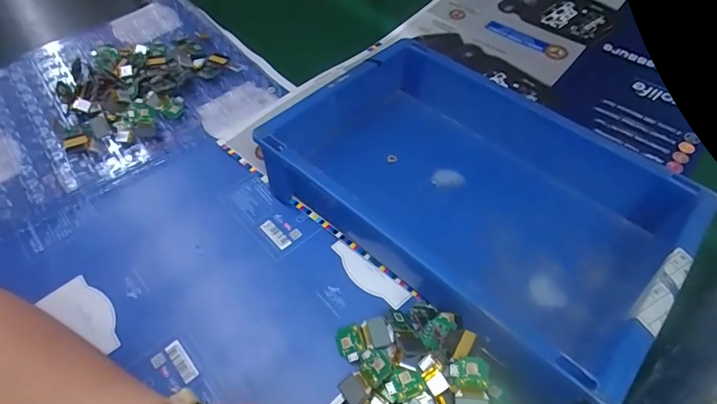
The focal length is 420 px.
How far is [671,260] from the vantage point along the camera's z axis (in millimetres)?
290

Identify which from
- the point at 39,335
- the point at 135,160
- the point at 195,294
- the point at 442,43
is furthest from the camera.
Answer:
the point at 442,43

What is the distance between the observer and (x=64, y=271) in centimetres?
34.3

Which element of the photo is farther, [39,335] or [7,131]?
[7,131]

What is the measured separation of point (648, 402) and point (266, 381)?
9.77 inches

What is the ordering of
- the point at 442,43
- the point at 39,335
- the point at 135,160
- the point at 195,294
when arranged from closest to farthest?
1. the point at 39,335
2. the point at 195,294
3. the point at 135,160
4. the point at 442,43

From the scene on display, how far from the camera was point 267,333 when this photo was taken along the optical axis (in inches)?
12.37

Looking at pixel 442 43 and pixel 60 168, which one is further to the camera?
pixel 442 43

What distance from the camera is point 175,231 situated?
14.50 inches

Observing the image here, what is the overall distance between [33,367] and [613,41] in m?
0.68

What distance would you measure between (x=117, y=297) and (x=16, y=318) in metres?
0.07

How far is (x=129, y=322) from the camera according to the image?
31.8cm

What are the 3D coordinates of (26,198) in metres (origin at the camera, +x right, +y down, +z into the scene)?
(-0.308, -0.003, 0.377)

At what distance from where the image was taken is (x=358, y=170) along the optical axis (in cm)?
37.9

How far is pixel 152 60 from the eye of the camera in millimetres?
465

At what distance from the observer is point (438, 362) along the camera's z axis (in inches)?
11.58

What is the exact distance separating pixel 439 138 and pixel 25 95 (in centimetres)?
45.1

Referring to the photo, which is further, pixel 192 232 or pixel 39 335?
pixel 192 232

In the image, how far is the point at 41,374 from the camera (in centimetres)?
24.1

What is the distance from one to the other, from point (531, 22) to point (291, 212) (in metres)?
0.45

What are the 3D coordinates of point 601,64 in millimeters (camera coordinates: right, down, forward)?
(300, -170, 536)

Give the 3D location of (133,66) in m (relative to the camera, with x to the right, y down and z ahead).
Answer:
(-0.246, -0.148, 0.452)

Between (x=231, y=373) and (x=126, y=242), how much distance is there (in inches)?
6.23
